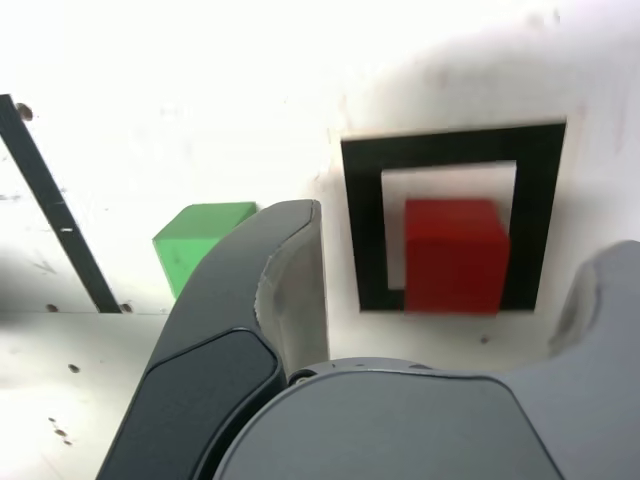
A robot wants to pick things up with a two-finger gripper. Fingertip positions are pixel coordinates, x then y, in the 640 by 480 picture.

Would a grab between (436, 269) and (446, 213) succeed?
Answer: No

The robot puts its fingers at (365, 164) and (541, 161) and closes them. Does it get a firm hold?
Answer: No

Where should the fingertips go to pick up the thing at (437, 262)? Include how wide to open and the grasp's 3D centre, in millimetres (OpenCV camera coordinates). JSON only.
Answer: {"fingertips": [[381, 243], [515, 243]], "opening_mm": 63, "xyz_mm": [64, 1, 192]}

